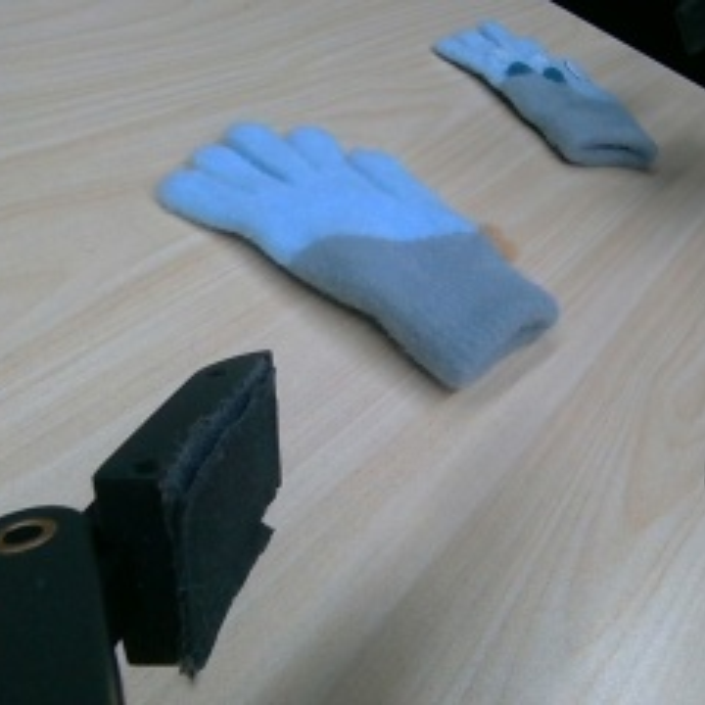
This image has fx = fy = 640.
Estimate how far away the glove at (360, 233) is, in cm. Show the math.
True span ≈ 13.1 cm
Edge pixels: (220, 145), (530, 341)
Span in pixels = √((530 − 220)² + (341 − 145)²) = 367 px
Distance from the camera = focal length × true span ÷ span in pixels = 640 × 13.1 ÷ 367 = 22.8 cm
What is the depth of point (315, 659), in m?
0.133
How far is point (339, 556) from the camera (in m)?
0.149
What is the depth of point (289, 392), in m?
0.175
